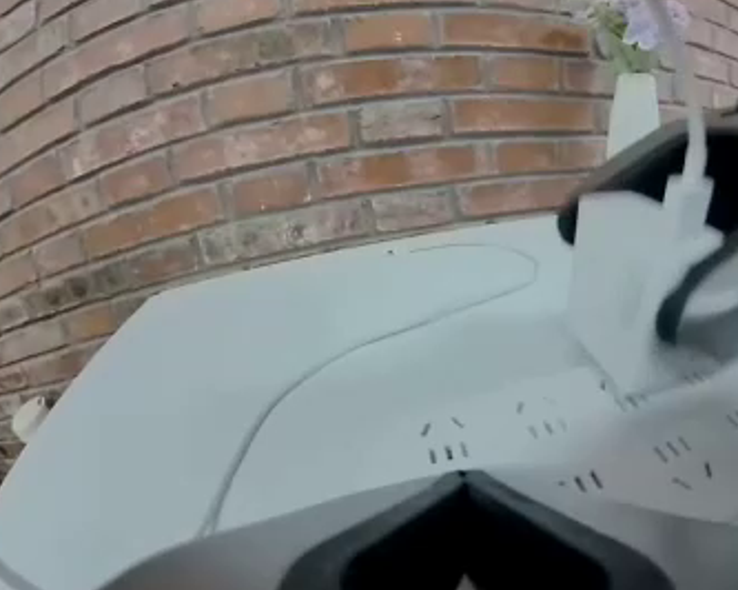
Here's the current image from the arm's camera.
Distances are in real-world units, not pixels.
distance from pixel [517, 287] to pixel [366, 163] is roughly 27 cm
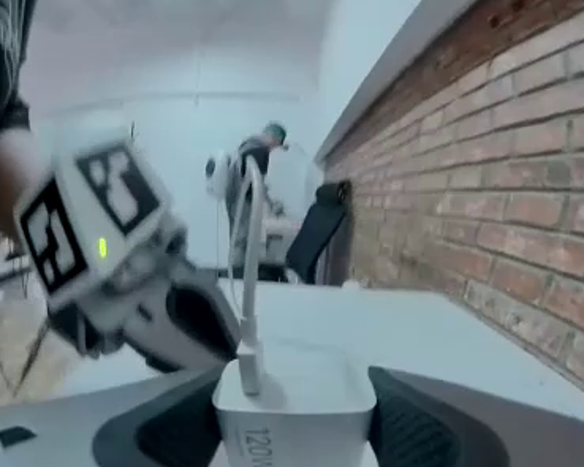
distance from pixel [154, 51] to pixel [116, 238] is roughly 378 cm
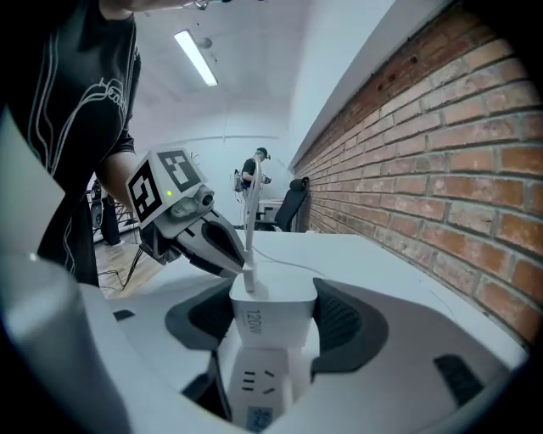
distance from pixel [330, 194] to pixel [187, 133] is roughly 354 cm
